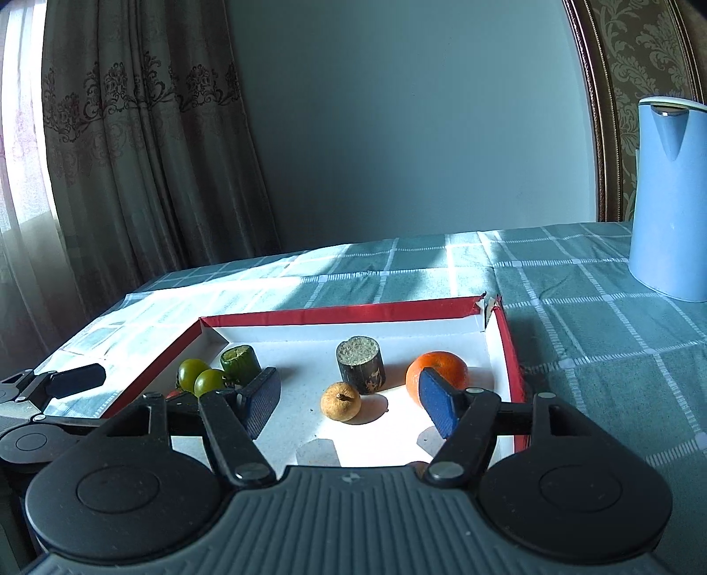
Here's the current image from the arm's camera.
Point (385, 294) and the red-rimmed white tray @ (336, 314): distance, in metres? 0.10 m
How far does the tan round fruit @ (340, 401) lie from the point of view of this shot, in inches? 9 in
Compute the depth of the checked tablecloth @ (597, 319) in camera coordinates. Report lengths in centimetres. 26 cm
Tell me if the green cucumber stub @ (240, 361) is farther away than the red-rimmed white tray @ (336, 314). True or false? False
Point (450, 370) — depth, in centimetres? 21 cm
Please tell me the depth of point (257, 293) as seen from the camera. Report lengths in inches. 19 in
